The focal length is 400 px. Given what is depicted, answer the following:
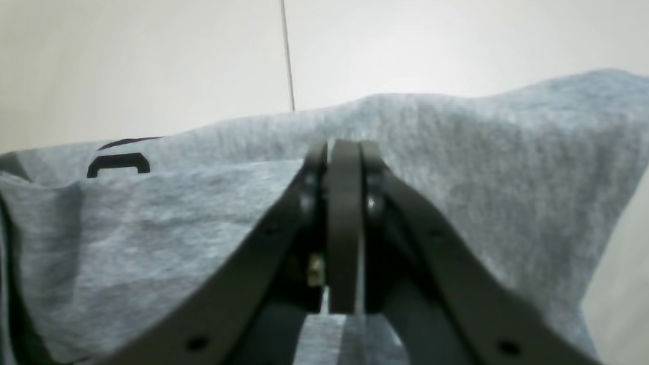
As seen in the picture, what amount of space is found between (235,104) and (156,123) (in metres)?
0.04

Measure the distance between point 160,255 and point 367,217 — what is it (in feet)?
0.40

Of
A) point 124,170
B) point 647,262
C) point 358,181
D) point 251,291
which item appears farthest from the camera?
point 124,170

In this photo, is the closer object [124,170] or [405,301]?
[405,301]

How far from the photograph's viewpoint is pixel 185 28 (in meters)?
0.20

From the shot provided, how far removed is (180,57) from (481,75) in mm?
142

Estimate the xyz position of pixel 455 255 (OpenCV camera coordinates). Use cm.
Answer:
(2.5, 1.4, 7.4)

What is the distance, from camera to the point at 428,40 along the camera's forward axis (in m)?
0.17

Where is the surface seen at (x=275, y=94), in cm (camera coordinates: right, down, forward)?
(-2.2, -4.0, 18.7)

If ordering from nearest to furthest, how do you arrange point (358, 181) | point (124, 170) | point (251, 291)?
point (251, 291), point (358, 181), point (124, 170)

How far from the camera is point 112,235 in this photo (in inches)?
7.39

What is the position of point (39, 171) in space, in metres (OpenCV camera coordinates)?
(-0.139, -0.005, 0.203)

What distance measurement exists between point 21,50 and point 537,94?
260mm

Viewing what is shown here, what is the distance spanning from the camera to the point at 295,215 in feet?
0.29

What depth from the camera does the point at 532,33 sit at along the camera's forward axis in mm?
161

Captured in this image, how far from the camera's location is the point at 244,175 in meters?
0.17

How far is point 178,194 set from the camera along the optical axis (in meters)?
0.18

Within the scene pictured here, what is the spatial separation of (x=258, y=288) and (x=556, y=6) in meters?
0.17

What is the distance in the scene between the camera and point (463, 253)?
0.246ft

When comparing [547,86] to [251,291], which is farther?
[547,86]

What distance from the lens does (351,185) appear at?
9.5 centimetres

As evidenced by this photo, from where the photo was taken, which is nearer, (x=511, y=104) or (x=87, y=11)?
(x=511, y=104)

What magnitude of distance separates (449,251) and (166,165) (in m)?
0.14
